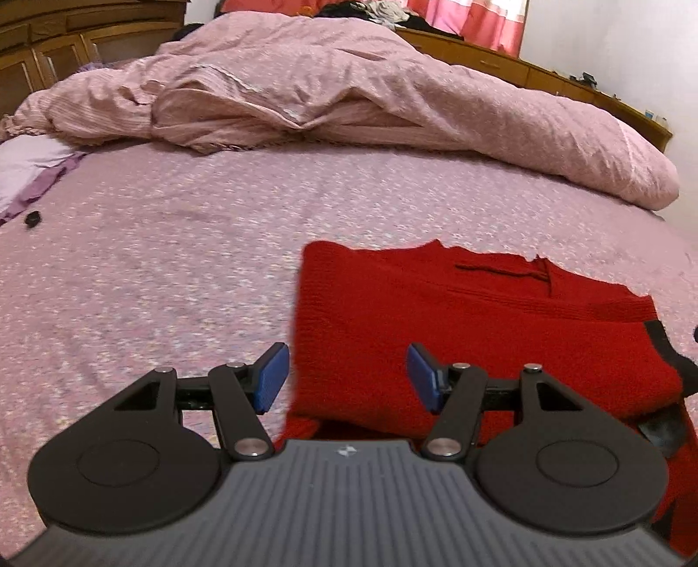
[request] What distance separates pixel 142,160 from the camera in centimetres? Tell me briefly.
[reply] Pixel 142,160 has a depth from the camera of 48.5 cm.
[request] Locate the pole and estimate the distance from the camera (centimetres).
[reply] No pole in view, so I can't say.
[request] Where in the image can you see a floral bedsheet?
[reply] 175,262
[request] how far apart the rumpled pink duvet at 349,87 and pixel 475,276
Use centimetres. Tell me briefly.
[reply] The Euclidean distance from the rumpled pink duvet at 349,87 to pixel 475,276 measures 36.8 cm.
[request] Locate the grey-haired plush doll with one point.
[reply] I can't find the grey-haired plush doll in this picture.
